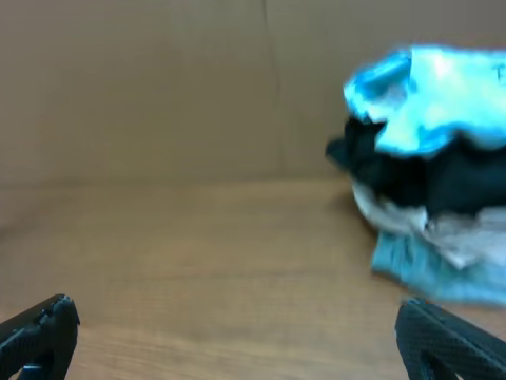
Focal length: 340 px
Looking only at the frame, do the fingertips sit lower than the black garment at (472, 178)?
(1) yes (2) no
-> (1)
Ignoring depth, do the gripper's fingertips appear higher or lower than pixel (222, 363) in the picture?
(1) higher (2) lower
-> (1)
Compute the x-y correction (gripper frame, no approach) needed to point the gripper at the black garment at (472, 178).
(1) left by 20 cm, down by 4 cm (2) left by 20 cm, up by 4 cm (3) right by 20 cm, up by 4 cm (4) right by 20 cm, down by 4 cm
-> (4)
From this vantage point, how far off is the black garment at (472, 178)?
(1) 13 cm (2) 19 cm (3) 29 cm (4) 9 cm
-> (3)
